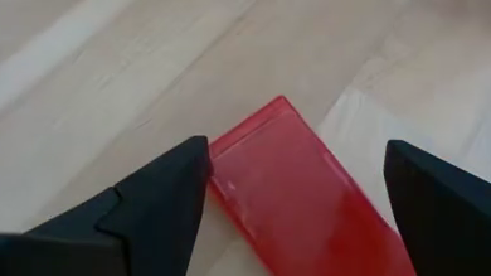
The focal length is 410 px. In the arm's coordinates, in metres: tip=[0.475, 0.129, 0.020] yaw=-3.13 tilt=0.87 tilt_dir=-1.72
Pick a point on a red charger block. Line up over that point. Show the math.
Red charger block: at (326, 245)
Where the gripper would land: (283, 169)
Offset right in the image ≈ 0.012 m
Offset up in the image ≈ -0.021 m
Image right, in the arm's axes = (cos(yaw), sin(yaw)) = (cos(-3.13), sin(-3.13)) = (-1.000, -0.012)
Image up, in the arm's axes = (-sin(yaw), cos(yaw)) = (0.012, -1.000)
Move = offset right * image right + offset up * image up = 0.012 * (-1.000, -0.012) + (-0.021) * (0.012, -1.000) = (-0.012, 0.021) m
Goal = tip + move = (0.475, 0.129) + (-0.012, 0.021) = (0.463, 0.150) m
Distance to move = sqrt((-0.012)^2 + 0.021^2) = 0.024 m
Already lined up (within 0.02 m)? 0.024 >= 0.02, so no
